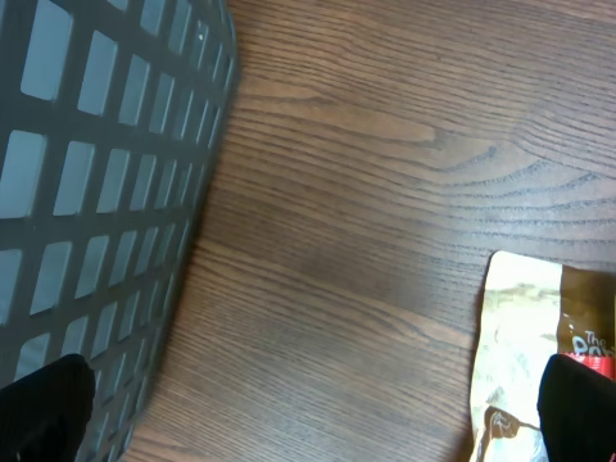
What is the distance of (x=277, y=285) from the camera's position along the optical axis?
0.306 metres

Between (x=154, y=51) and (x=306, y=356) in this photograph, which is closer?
(x=154, y=51)

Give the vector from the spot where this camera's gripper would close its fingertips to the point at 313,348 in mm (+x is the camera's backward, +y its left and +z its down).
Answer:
(-208, -5, 52)

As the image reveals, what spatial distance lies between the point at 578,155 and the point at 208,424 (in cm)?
32.5

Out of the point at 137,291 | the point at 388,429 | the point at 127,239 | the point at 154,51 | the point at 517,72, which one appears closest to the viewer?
the point at 154,51

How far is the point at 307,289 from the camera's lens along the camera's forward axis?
302 millimetres

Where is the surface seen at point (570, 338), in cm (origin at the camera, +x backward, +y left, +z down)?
(-24.9, -15.8, 6.5)

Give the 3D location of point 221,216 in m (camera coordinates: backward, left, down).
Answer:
(-0.311, 0.065, -0.011)

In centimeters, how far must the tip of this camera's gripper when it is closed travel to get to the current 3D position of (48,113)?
10.5

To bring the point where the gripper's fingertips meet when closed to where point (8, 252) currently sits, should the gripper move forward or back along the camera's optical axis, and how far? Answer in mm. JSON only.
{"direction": "forward", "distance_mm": 28}

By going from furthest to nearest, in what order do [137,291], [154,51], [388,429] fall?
[388,429] > [137,291] > [154,51]

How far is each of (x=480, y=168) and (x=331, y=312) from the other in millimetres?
141

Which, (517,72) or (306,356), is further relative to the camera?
(306,356)

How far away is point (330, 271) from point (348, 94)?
0.408ft

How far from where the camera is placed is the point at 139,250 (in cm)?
20.7

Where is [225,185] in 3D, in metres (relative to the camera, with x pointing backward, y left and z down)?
(-0.309, 0.061, -0.034)

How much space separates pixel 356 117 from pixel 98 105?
0.600ft

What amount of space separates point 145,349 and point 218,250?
8.7 cm

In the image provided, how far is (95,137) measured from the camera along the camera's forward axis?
147 mm

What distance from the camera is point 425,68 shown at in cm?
27.8

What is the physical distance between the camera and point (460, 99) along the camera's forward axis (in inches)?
10.83

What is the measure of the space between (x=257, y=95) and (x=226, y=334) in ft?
0.585

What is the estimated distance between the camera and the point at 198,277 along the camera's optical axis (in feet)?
1.040

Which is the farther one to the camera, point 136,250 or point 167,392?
point 167,392

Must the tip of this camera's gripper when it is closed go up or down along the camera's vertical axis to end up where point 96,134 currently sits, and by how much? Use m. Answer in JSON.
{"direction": "up", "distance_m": 0.068}

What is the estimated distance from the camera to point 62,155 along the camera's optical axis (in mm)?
133

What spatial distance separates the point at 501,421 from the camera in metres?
0.267
